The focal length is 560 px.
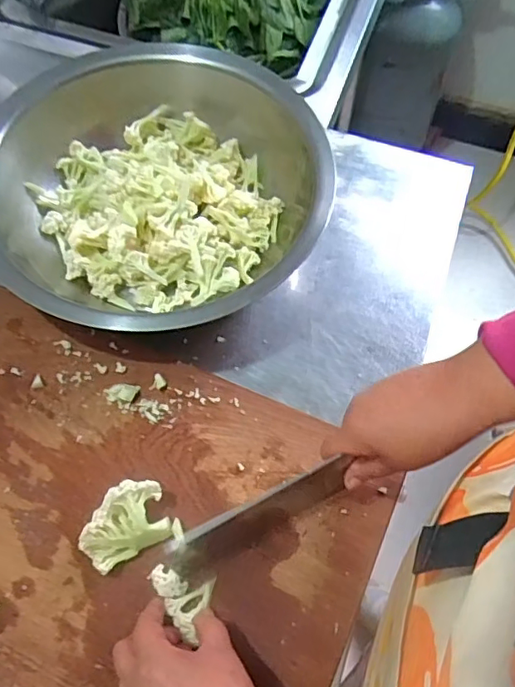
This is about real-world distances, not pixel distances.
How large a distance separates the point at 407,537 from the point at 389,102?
1059 mm

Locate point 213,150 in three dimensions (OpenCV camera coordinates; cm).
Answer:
(-5.3, -23.0, 69.4)

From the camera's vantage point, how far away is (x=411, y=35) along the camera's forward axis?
4.303 feet

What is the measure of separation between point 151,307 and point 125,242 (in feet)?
0.236

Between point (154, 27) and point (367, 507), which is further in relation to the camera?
point (154, 27)

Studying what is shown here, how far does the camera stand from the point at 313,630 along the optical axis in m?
0.450

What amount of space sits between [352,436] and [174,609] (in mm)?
208

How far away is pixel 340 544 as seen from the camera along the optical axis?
18.83 inches

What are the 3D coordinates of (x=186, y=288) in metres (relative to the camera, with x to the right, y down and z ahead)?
(-0.077, -0.059, 0.619)

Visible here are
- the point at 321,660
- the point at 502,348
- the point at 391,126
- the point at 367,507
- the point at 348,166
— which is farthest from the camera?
the point at 391,126

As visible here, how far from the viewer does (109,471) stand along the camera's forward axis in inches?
20.10

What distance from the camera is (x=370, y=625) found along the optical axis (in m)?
1.123

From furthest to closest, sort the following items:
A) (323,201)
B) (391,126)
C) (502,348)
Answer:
(391,126) > (323,201) > (502,348)

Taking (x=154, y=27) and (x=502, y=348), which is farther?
(x=154, y=27)

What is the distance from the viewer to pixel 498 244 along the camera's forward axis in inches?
64.48

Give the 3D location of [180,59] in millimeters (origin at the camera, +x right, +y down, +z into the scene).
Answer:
(-84, -312, 650)

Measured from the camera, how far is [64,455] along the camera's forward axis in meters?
0.517

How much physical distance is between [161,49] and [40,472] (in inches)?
19.05

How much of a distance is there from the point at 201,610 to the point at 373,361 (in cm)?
30.7

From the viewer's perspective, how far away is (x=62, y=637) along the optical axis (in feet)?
1.465

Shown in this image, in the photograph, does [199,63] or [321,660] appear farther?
[199,63]

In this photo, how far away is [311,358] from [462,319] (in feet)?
3.314

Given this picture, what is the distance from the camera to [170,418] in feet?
1.750
